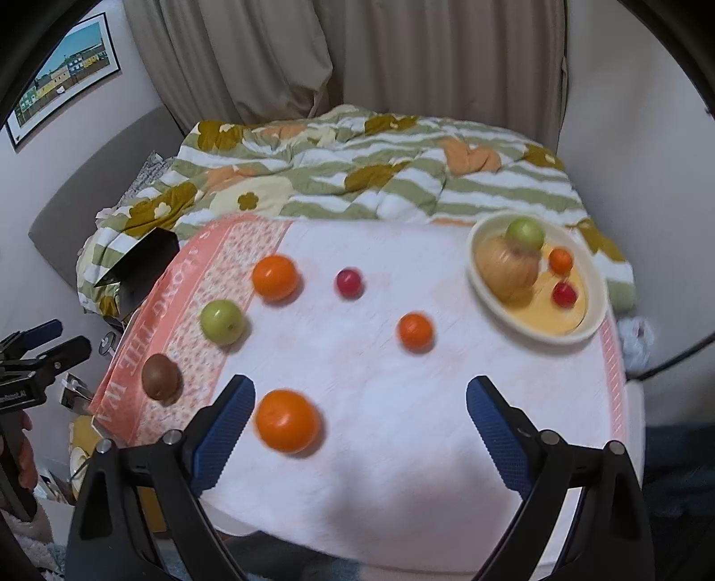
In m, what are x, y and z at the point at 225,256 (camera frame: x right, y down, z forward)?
(-0.207, -0.076, 0.389)

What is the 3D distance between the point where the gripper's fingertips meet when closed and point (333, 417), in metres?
0.139

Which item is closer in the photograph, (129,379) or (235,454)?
(235,454)

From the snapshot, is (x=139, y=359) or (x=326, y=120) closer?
(x=139, y=359)

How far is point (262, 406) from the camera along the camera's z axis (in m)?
0.215

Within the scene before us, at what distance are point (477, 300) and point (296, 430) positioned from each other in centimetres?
23.6

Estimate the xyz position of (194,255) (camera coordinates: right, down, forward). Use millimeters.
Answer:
(-271, -82, 392)

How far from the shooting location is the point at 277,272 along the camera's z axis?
303 millimetres

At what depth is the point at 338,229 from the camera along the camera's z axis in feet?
1.267

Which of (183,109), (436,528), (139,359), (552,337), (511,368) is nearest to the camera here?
(436,528)

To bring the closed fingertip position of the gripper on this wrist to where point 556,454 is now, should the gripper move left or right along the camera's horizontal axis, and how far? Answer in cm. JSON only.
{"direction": "right", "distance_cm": 5.6}

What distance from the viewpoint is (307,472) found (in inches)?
8.60

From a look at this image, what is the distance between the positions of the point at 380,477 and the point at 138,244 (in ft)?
2.708

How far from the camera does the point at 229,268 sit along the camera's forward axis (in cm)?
37.3

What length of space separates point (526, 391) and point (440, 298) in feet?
0.466

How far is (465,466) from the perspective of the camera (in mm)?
204

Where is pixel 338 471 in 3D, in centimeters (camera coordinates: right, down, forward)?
(-1.8, 15.1, 21.7)

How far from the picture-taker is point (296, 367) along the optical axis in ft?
0.918

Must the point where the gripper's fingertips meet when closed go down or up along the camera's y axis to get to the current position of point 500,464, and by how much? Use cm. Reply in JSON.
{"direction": "down", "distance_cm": 1.8}

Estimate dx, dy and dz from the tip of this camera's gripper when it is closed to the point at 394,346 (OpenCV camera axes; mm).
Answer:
(36, 6, 150)

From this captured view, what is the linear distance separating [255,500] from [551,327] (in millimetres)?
363

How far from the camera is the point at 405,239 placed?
1.180 feet

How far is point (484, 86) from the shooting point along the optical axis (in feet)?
2.944

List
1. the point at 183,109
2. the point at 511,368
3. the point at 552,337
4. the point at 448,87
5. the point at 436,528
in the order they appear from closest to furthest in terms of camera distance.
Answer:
1. the point at 436,528
2. the point at 552,337
3. the point at 511,368
4. the point at 448,87
5. the point at 183,109

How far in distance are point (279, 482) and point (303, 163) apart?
93.5 cm

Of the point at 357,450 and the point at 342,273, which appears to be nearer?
the point at 357,450

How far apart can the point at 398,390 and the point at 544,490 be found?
0.699 feet
